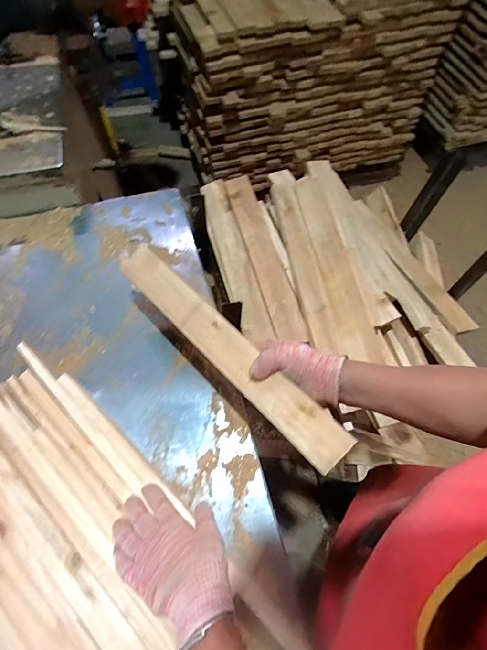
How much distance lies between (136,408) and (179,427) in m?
0.084

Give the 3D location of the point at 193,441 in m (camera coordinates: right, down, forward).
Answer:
(-0.085, 0.198, 0.582)

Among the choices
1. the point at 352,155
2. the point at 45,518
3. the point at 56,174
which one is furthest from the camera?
the point at 352,155

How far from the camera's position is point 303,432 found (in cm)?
45.7

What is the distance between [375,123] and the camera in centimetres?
172.2

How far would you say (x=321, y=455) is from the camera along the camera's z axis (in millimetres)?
445

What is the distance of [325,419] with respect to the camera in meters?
0.455

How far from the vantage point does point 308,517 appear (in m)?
1.186

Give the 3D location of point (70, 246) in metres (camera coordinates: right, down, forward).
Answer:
(-0.398, -0.181, 0.790)

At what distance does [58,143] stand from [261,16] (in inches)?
36.75

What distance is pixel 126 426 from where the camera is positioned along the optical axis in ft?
1.931

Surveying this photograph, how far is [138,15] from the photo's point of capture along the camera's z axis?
41.75 inches

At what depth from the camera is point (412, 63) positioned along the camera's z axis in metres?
1.546

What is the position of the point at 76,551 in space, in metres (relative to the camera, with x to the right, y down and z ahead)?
(-0.221, 0.301, 0.454)

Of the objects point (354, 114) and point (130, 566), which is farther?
point (354, 114)

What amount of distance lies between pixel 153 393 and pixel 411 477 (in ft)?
1.677

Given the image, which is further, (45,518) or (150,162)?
(150,162)

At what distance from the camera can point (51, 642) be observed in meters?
0.412

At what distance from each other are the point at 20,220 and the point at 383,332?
896mm

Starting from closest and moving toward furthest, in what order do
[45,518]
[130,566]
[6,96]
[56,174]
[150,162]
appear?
[130,566], [45,518], [56,174], [6,96], [150,162]

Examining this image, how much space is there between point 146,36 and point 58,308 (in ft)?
5.918

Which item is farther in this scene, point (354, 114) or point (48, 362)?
point (354, 114)

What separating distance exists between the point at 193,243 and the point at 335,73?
1.184 meters
